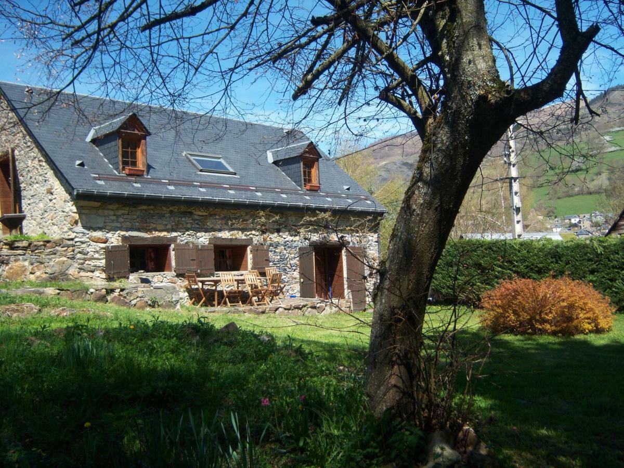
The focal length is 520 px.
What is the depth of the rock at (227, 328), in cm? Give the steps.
Edges: (219, 329), (238, 328)
Actual size ≈ 23.9 cm
Size in pixels = √((238 - 219)² + (329 - 328)²) = 19 px
Depth = focal length · actual size / size in pixels = 520 · 23.9 / 19 = 654.1 cm
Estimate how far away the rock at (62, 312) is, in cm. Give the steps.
Edges: (50, 312), (75, 312)
Actual size ≈ 38.7 cm
Size in pixels = 75 - 50 = 25 px
Depth = focal length · actual size / size in pixels = 520 · 38.7 / 25 = 805.0 cm
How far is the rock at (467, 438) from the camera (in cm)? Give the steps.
Edges: (466, 425), (466, 452)
Actual size ≈ 18.4 cm
Size in pixels = 452 - 425 = 27 px
Depth = focal length · actual size / size in pixels = 520 · 18.4 / 27 = 354.4 cm
